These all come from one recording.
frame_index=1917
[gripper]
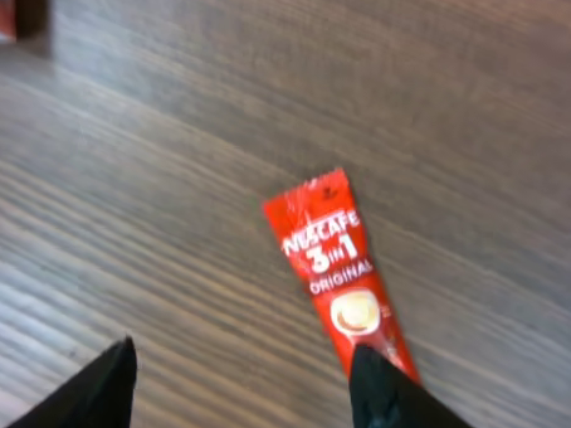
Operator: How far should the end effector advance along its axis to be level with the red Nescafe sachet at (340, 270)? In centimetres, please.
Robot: 6 centimetres
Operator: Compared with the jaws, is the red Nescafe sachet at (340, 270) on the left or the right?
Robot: Right
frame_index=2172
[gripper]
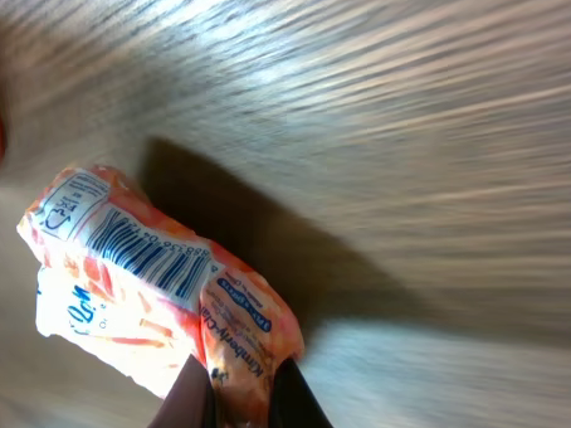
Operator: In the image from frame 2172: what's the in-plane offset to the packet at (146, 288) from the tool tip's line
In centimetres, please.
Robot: Left 2 centimetres and up 2 centimetres
